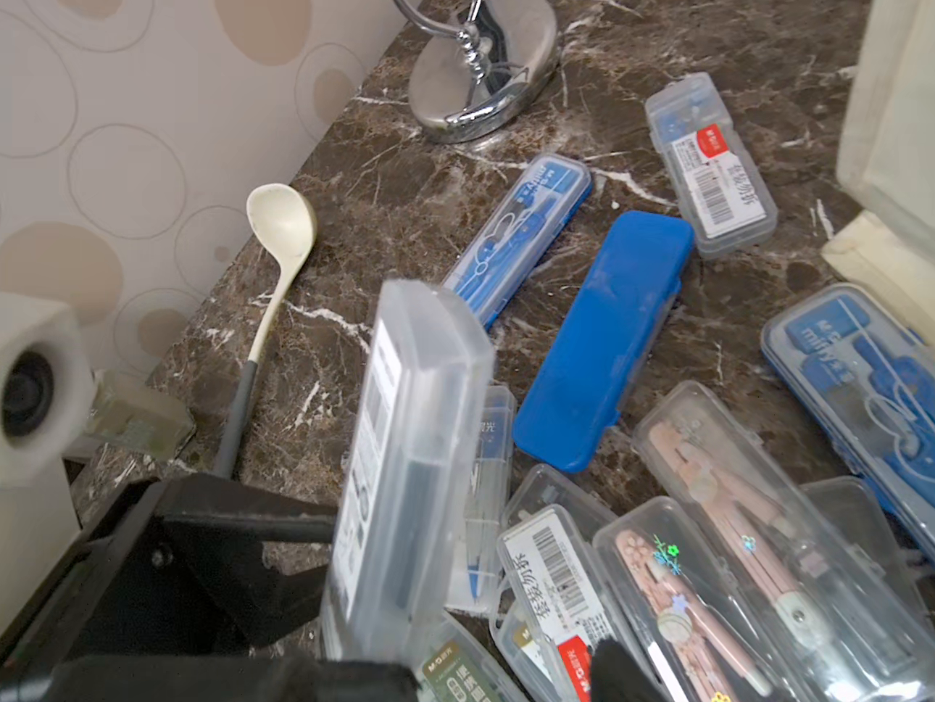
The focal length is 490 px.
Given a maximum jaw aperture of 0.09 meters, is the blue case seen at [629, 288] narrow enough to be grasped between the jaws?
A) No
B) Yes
B
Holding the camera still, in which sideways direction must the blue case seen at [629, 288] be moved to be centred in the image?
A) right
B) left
B
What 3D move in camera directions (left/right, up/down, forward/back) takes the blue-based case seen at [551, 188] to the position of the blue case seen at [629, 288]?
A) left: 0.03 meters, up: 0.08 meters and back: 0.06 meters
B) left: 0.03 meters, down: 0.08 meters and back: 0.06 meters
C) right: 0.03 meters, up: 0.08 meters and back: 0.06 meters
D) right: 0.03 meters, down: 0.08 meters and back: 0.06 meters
D
